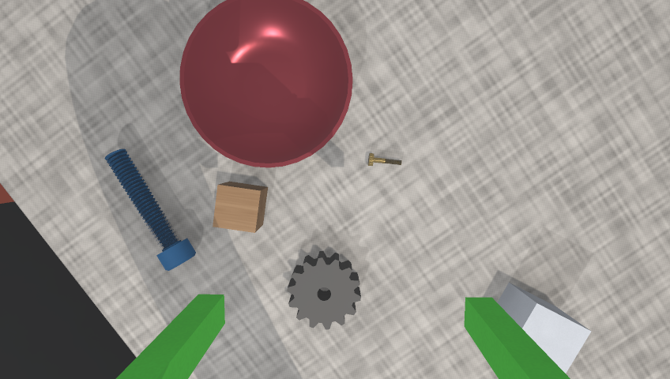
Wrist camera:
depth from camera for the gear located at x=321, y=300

11.4in

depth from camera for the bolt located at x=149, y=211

11.3in

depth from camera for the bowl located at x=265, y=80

11.5in

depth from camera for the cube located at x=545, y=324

10.6in

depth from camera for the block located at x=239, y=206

10.8in

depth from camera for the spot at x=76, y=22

11.5in

